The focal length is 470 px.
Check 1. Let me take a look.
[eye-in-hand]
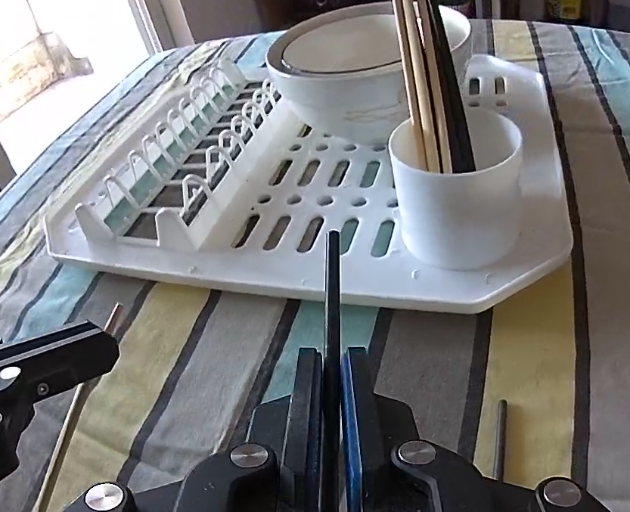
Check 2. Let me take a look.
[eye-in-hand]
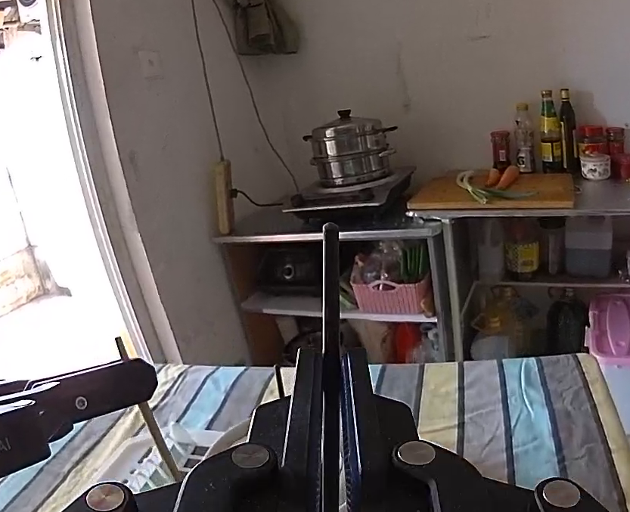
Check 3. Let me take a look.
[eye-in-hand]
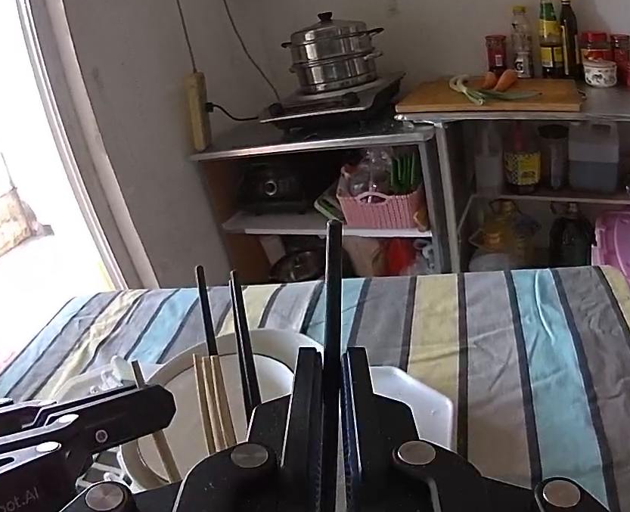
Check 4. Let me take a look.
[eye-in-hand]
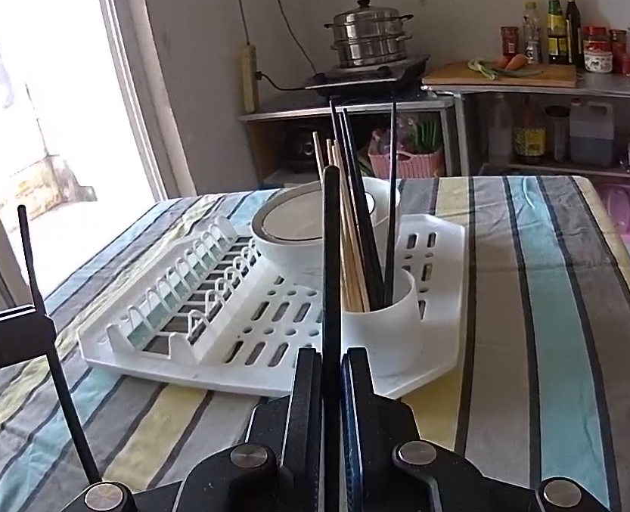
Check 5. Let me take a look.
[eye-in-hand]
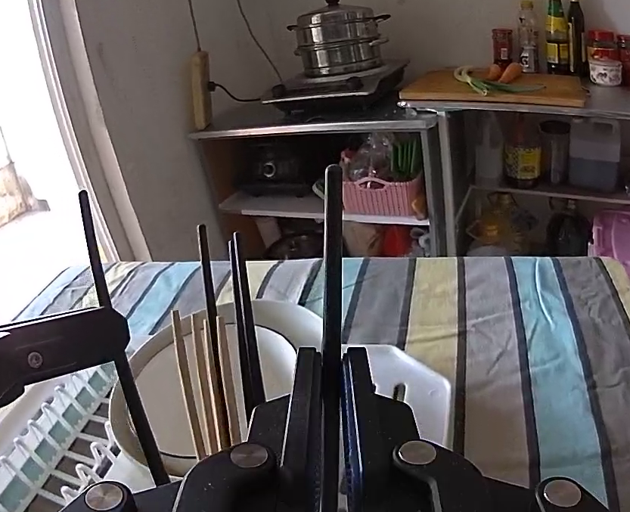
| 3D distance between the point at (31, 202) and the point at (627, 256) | 3892mm |
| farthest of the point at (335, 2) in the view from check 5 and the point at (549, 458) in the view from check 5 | the point at (335, 2) in the view from check 5 |
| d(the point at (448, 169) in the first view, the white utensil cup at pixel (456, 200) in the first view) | 35mm |
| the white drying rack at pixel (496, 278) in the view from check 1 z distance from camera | 220mm |
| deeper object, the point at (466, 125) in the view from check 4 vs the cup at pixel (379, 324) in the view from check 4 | the point at (466, 125) in the view from check 4 |
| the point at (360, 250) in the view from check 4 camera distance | 367mm |
